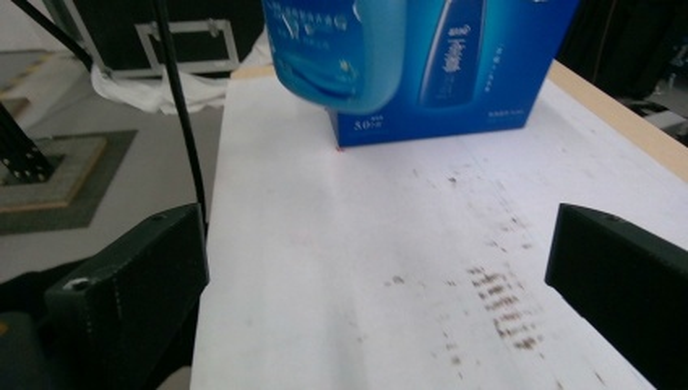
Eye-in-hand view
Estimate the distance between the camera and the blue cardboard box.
approx. 38.0cm
